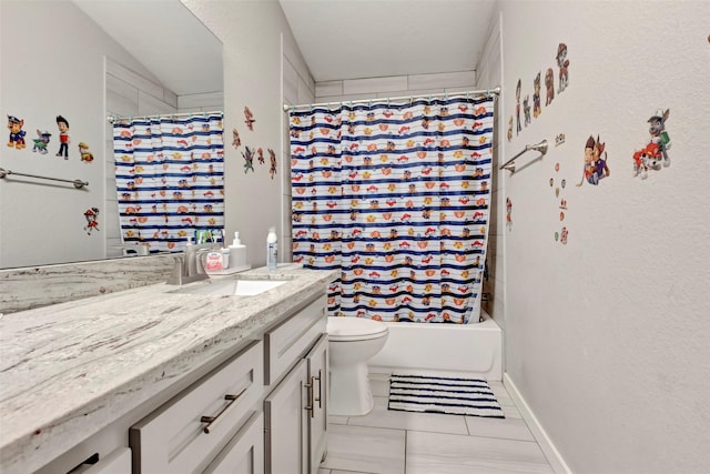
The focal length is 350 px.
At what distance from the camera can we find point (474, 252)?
2381mm

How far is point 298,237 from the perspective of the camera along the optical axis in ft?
8.48

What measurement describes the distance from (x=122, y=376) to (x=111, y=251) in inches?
32.6

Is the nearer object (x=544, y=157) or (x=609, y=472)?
(x=609, y=472)

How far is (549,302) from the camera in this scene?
1.48 meters

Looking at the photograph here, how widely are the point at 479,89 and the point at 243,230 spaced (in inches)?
89.5

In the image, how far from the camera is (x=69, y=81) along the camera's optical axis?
94 centimetres

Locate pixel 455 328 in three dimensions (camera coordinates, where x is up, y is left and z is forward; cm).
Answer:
(-60, -66, 233)

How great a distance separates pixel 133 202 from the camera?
46.2 inches

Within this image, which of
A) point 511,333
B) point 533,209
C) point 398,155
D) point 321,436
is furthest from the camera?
point 398,155

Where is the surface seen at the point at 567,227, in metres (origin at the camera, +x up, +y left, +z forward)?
(0.04, -0.78, 1.30)

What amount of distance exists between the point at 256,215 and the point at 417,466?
4.88 ft

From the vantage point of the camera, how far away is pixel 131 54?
1.17 m

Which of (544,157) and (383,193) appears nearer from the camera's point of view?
(544,157)

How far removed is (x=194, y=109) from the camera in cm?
148

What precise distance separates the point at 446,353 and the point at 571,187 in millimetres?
1449

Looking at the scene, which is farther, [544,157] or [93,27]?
[544,157]

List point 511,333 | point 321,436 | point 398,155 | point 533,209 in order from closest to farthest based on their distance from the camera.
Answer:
point 321,436
point 533,209
point 511,333
point 398,155

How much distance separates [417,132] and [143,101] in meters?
1.69

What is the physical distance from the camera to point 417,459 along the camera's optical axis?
1.52 m

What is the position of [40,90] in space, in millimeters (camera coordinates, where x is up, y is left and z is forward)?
(362, 777, 872)

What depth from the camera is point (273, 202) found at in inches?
91.7

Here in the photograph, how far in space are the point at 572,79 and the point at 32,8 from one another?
5.25 feet
